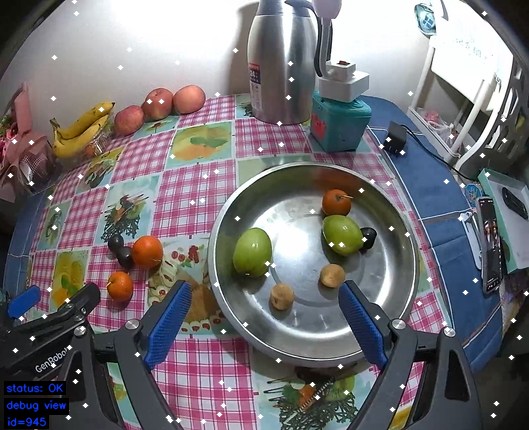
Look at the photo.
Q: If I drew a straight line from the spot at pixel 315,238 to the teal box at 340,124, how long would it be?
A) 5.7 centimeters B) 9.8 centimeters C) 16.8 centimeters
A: C
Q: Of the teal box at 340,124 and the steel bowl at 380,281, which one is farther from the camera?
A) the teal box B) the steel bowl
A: A
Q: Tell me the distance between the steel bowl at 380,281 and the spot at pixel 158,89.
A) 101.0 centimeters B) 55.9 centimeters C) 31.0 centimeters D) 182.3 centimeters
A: B
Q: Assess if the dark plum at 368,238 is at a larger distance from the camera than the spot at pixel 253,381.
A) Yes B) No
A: A
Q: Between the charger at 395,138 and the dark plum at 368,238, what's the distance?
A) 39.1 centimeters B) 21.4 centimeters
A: B
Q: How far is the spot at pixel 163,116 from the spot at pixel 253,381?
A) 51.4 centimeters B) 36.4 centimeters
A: A
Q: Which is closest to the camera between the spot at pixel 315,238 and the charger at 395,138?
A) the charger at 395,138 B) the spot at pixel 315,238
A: B
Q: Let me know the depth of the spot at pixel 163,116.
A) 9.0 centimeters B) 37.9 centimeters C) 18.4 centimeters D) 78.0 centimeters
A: B
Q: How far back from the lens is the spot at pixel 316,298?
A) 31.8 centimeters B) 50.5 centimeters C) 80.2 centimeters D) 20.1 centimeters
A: D
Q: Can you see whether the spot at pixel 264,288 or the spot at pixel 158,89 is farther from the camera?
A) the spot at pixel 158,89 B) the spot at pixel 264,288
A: A
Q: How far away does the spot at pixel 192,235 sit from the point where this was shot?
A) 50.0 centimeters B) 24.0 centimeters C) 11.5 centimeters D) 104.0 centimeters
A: B
